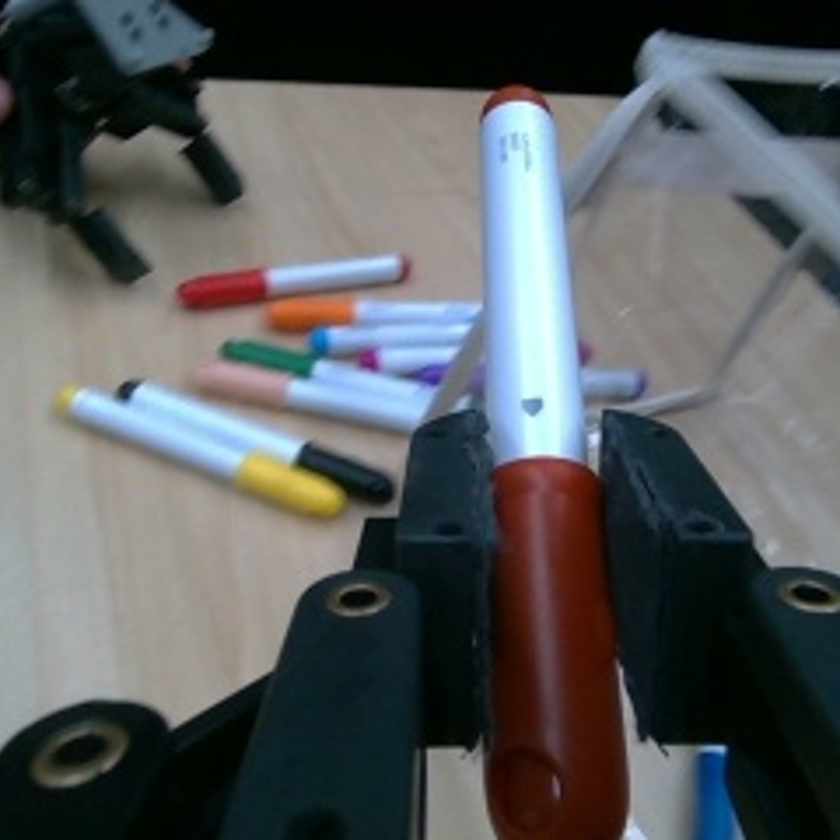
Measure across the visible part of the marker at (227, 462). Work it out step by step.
Real span: about 13.6 cm
Edge pixels: (57, 396), (341, 506)
Span in pixels = sqrt((341 - 57)^2 + (506 - 396)^2) = 305 px
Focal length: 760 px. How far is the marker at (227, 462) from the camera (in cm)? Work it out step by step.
Distance = focal length * real span / span in pixels = 760 * 13.6 / 305 = 33.9 cm
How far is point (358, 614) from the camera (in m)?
0.067
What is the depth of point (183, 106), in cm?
43.3
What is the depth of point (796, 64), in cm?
32.0
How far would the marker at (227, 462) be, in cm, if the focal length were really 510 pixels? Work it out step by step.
Distance = focal length * real span / span in pixels = 510 * 13.6 / 305 = 22.7 cm
